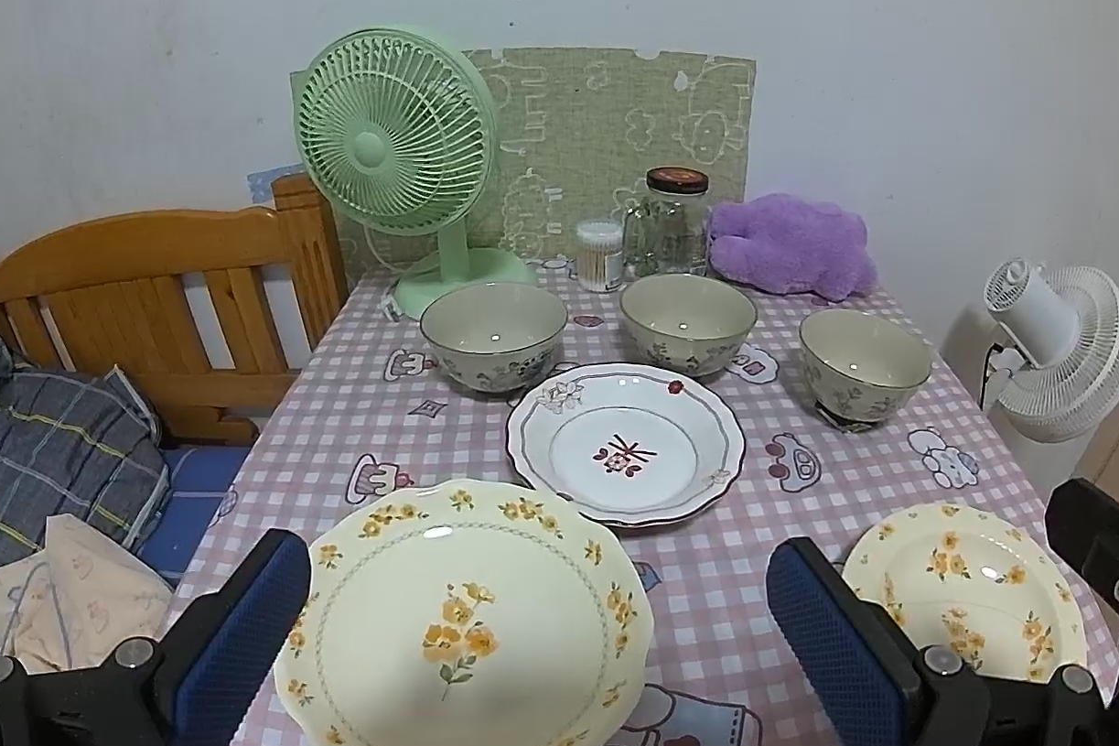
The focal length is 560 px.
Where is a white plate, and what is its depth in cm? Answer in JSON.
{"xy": [640, 447], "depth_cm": 43.9}
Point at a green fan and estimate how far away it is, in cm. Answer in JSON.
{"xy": [396, 116], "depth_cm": 44.5}
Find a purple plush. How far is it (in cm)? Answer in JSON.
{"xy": [783, 244], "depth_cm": 63.2}
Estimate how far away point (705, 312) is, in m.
0.53
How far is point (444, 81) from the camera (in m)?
0.43
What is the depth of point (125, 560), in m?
0.57
